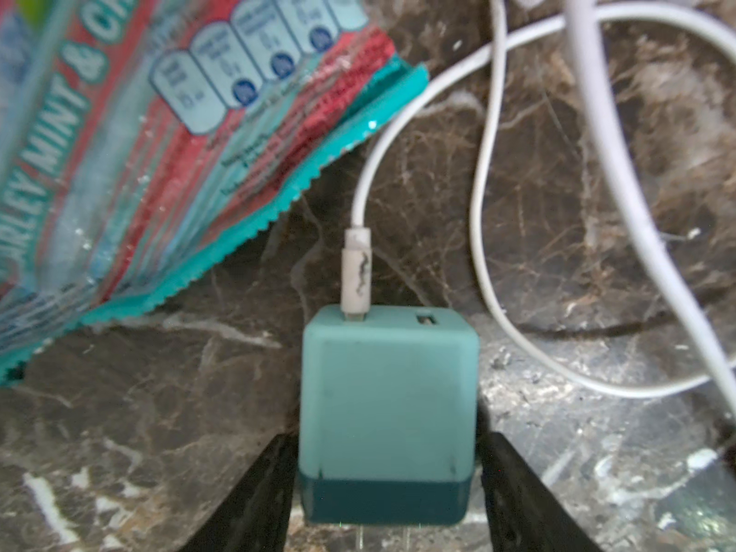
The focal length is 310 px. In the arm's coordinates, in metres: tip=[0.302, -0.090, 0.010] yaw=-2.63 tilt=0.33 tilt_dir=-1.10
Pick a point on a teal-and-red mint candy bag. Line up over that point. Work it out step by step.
Teal-and-red mint candy bag: pixel (92, 168)
Spot straight below the gripper: (384, 454)
Gap right in the image ≈ -0.055 m
Gap up in the image ≈ 0.074 m
Image right, in the arm's axes = (cos(yaw), sin(yaw)) = (cos(-2.63), sin(-2.63)) = (-0.872, -0.490)
Image up, in the arm's axes = (-sin(yaw), cos(yaw)) = (0.490, -0.872)
Move = gap right × image right + gap up × image up = -0.055 × (-0.872, -0.490) + 0.074 × (0.490, -0.872) = (0.084, -0.038) m
Goal = tip + move = (0.302, -0.090) + (0.084, -0.038) = (0.386, -0.128) m
Length of the move = √(0.084² + (-0.038)²) = 0.092 m
Lined up to begin with (within 0.02 m)? 0.092 ≥ 0.02, so no
